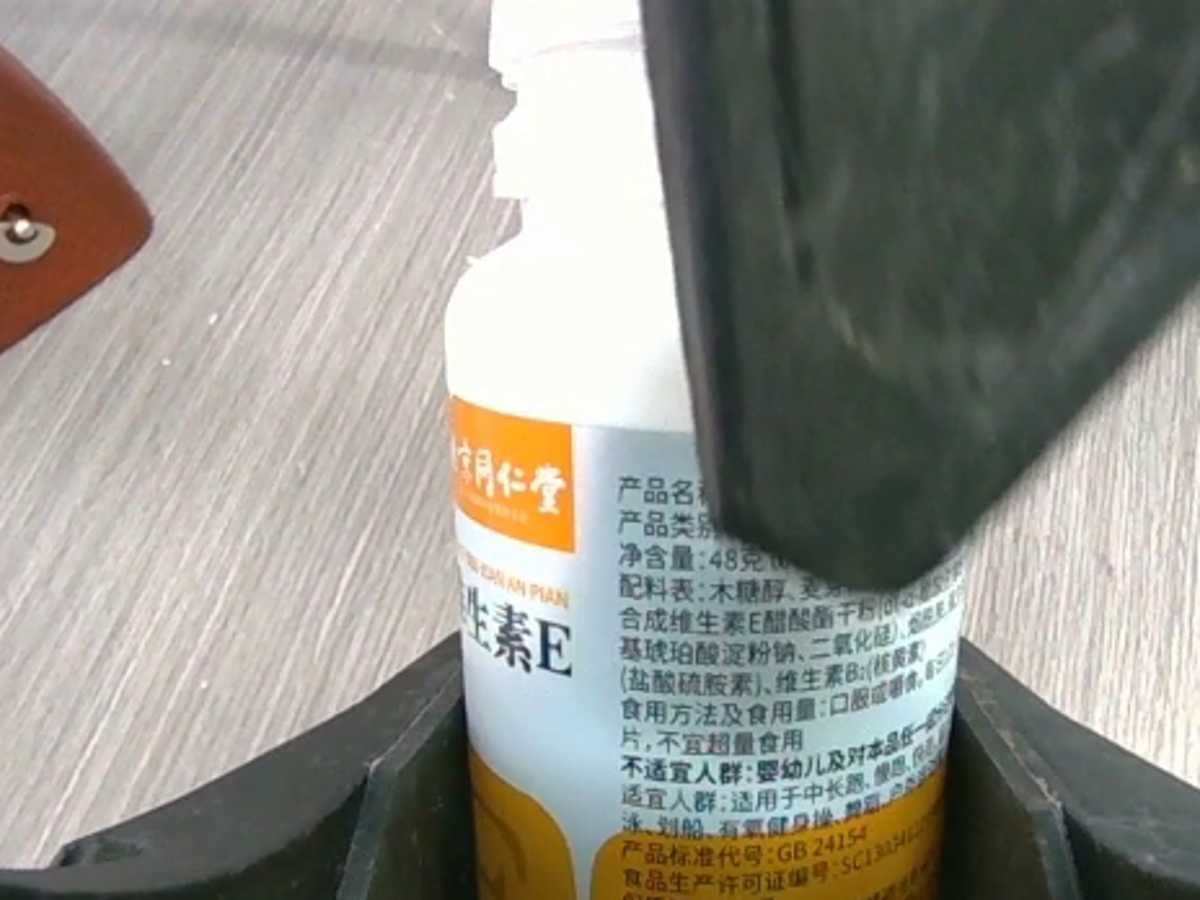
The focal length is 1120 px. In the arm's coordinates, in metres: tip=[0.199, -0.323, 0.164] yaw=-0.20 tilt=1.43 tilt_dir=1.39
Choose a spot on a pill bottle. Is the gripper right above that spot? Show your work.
Pill bottle: pixel (707, 696)
Spot straight below the gripper: (702, 644)
Error right in the image ≈ 0.007 m
Error up in the image ≈ -0.028 m
Image right, in the arm's axes = (cos(yaw), sin(yaw)) = (cos(-0.20), sin(-0.20)) = (0.980, -0.199)
Image up, in the arm's axes = (-sin(yaw), cos(yaw)) = (0.199, 0.980)
Move = error right × image right + error up × image up = 0.007 × (0.980, -0.199) + (-0.028) × (0.199, 0.980) = (0.001, -0.029) m
New position = tip + move = (0.199, -0.323) + (0.001, -0.029) = (0.200, -0.352) m
Length of the move = √(0.001² + (-0.029)²) = 0.029 m
Lined up (within 0.02 m)? 0.029 ≥ 0.02, so no
